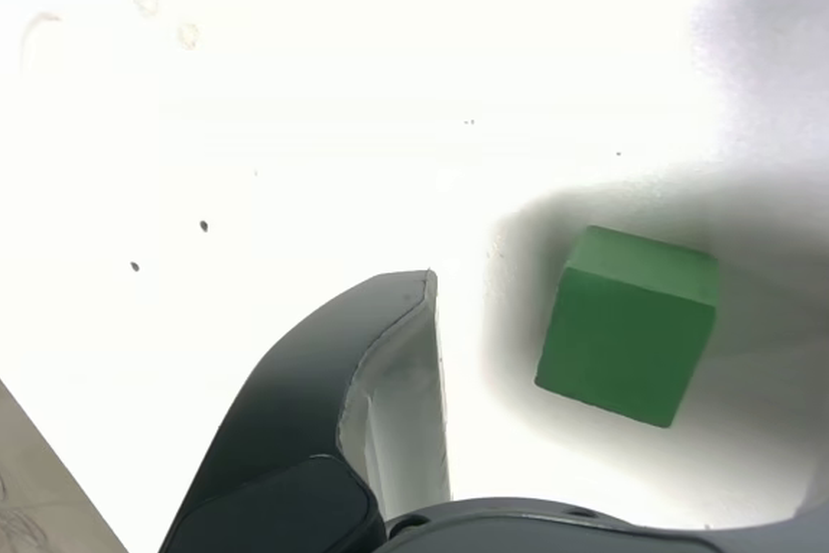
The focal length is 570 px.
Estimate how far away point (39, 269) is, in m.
0.314
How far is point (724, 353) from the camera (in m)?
0.181
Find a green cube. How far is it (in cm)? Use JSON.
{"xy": [628, 324], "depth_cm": 14.8}
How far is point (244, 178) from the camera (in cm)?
22.8
